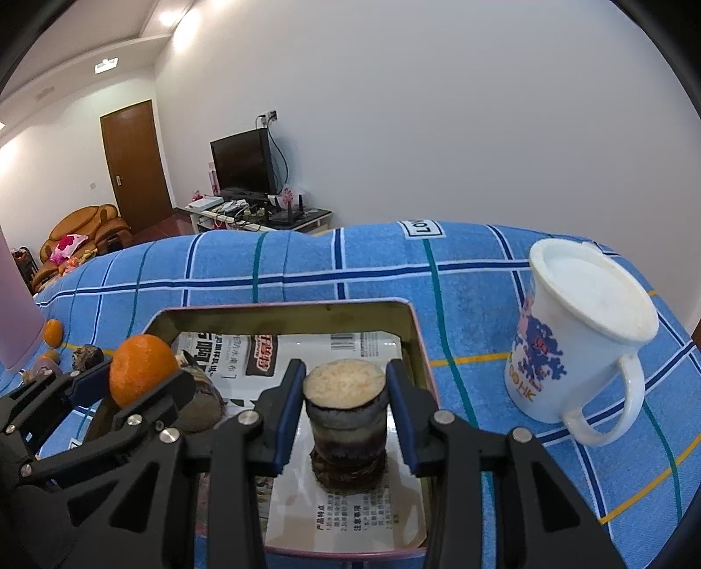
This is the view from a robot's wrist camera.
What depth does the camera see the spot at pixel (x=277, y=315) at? 0.191 metres
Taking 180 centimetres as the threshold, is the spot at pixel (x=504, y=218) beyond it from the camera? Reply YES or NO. NO
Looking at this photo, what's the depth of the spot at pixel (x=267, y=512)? 0.106 metres
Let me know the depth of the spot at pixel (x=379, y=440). 0.108 metres
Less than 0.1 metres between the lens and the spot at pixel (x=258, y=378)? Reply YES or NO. NO
